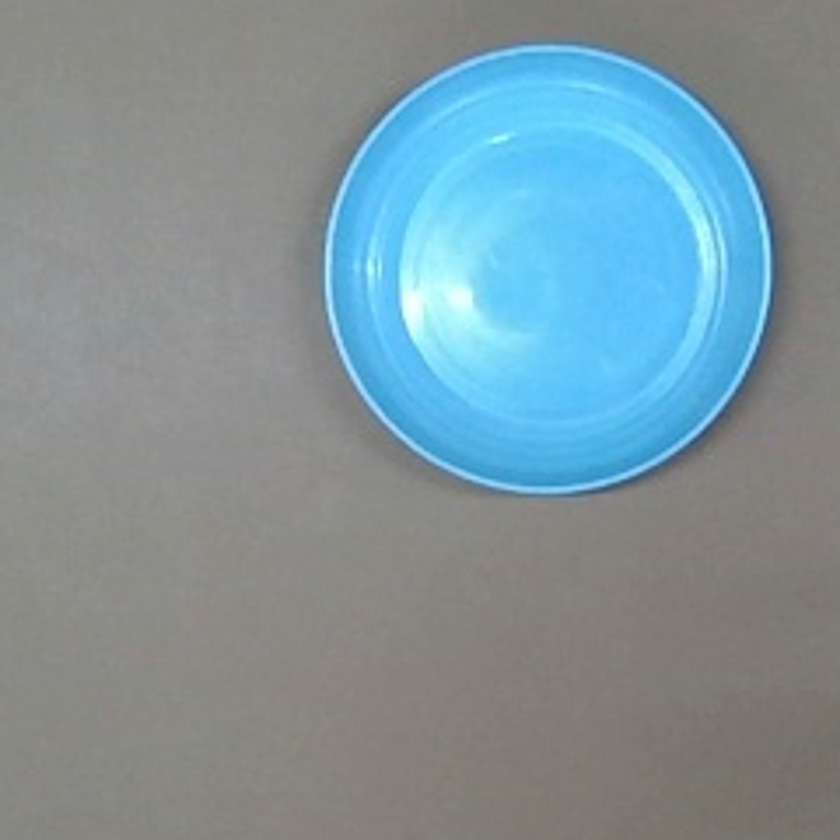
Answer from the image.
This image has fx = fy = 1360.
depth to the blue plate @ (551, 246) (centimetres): 62
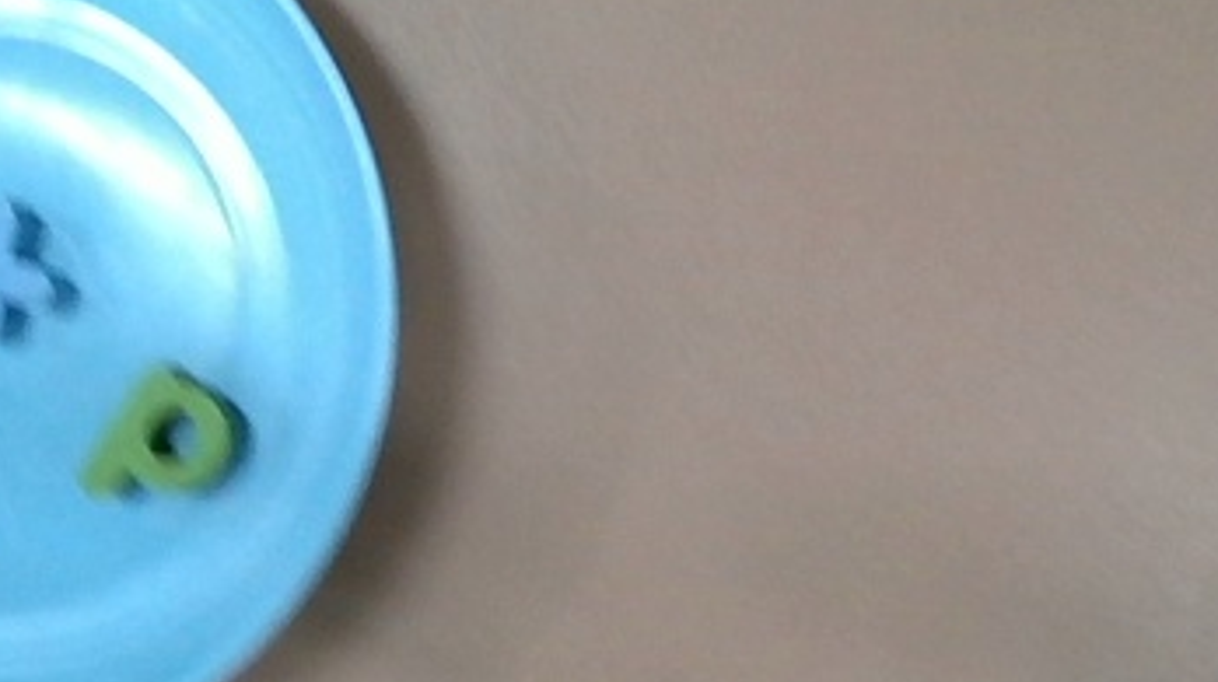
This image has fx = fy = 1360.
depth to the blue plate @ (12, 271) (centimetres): 29
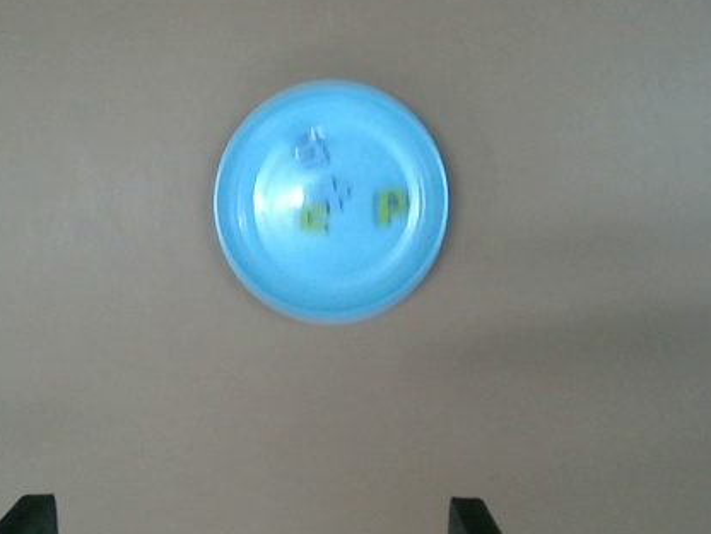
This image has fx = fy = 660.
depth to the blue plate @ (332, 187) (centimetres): 58
